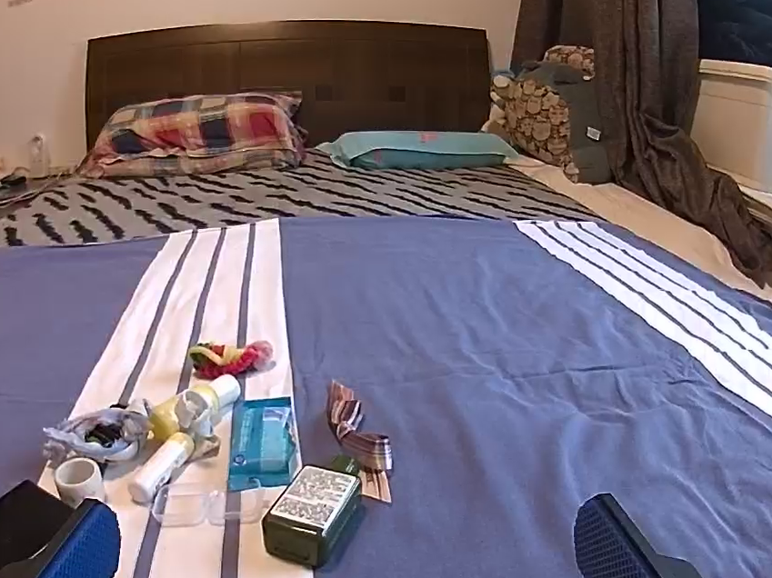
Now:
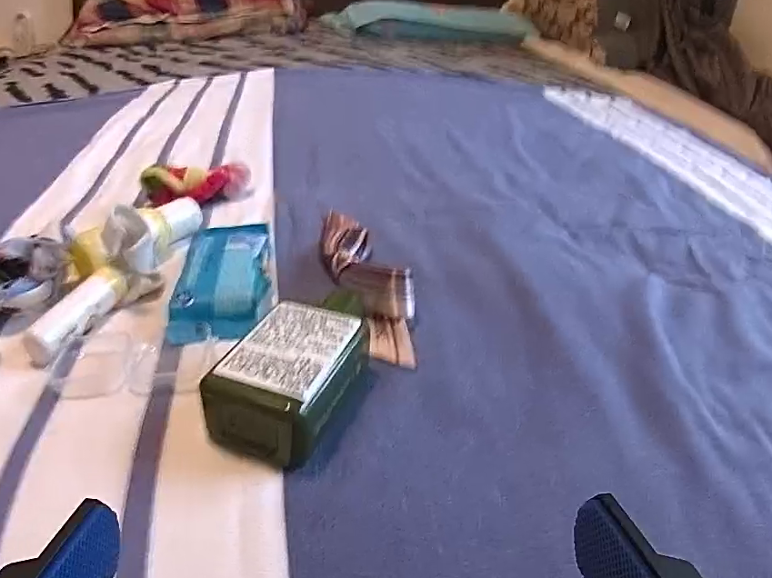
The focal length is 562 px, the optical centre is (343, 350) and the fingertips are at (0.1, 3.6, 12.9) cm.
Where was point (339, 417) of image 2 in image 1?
[344, 537]
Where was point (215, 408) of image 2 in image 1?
[270, 533]
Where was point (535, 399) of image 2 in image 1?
[466, 521]
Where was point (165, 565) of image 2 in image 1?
out of view
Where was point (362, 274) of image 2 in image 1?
[357, 440]
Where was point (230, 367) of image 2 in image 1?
[279, 510]
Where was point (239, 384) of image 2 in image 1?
[285, 520]
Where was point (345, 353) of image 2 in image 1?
[347, 499]
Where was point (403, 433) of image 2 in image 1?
[382, 545]
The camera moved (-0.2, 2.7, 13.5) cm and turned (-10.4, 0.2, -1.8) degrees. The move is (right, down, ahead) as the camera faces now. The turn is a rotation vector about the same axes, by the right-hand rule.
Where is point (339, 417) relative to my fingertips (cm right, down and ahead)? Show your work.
In image 1: (344, 537)
Lens distortion: too large to triangulate
Estimated depth ≈ 20.3 cm
Right of the camera = (x − centre x) × depth ÷ focal length = (339 − 343) × 20.3 ÷ 562 = -0.1 cm
Down from the camera = (y − centre y) × depth ÷ focal length = (417 − 350) × 20.3 ÷ 562 = 2.4 cm
Offset = (right, down, depth) − fingertips = (-0.1, 2.4, 20.3) − (0.1, 3.6, 12.9) = (-0.2, -1.2, 7.4) cm
Between the fingers? no
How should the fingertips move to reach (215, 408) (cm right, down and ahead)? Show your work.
In image 1: (270, 533)
Lens distortion: small
With the camera's turn undone = (270, 533) rotated by (10.4, -0.2, 1.8) degrees = (267, 423)
Disparity in x = 267 − 215 = 52 px
Pixels from centre = 267 − 343 = -76 px
Depth = (focal length × move right − pixels from centre × move ahead) ÷ disparity = (562 × (-0.2) − (-76) × 13.5) ÷ 52 = (-112.4 − (-1026)) ÷ 52 = 913.6 ÷ 52 = 17.6 cm
Right of the camera = (x − centre x) × depth ÷ focal length = (215 − 343) × 17.6 ÷ 562 = -4.0 cm
Down from the camera = (y − centre y) × depth ÷ focal length = (408 − 350) × 17.6 ÷ 562 = 1.8 cm
Offset = (right, down, depth) − fingertips = (-4.0, 1.8, 17.6) − (0.1, 3.6, 12.9) = (-4.1, -1.8, 4.7) cm
Between the fingers? no
